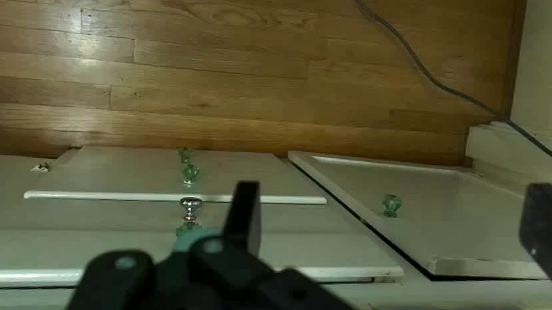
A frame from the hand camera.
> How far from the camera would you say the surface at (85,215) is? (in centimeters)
~60.5 cm
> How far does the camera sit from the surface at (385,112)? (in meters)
~1.235 m
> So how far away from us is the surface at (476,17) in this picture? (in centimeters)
~123.0 cm
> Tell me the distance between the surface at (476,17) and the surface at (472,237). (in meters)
~0.820 m
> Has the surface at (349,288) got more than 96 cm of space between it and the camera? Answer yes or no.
No
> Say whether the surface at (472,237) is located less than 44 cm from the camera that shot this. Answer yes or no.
No
